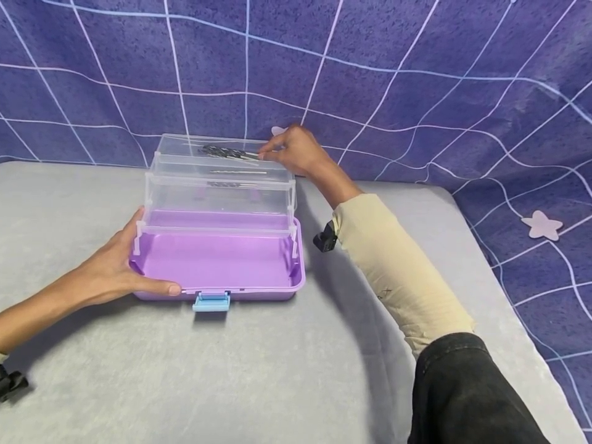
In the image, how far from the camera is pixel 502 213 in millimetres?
599

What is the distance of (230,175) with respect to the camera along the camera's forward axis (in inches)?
19.66

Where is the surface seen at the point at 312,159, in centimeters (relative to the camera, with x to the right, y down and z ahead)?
(2.5, -10.4, 44.4)

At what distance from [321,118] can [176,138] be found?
26.7 centimetres

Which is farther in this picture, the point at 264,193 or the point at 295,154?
the point at 264,193

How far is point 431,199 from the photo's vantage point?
2.320ft

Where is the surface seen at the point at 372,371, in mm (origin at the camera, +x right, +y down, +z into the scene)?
(113, 246, 441)

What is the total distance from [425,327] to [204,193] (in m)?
0.46

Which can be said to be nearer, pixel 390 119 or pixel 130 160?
pixel 390 119

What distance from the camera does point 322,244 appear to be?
0.43 m

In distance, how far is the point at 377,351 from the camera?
0.46 meters

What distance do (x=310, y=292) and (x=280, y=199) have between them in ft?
0.73

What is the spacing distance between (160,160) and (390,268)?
412 mm

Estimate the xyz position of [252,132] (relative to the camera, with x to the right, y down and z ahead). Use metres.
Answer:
(-0.083, -0.188, 0.550)

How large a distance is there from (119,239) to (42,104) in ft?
0.97

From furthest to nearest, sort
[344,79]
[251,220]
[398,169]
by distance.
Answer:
[398,169] > [251,220] > [344,79]

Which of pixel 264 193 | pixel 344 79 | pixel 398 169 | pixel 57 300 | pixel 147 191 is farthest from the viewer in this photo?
pixel 398 169

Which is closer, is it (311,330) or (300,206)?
(311,330)

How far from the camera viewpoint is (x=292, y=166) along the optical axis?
47.4 cm

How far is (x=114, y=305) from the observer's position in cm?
43.1

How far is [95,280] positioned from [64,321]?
13.0cm

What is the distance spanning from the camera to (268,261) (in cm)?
52.6

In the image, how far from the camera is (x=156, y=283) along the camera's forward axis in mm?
383
